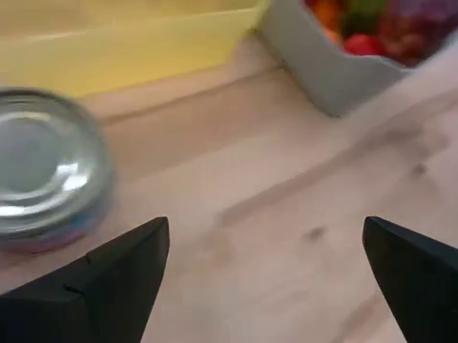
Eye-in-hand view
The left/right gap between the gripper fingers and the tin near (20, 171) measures 11.6 centimetres left.
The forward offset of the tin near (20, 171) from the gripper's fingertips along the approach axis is 4.2 centimetres.
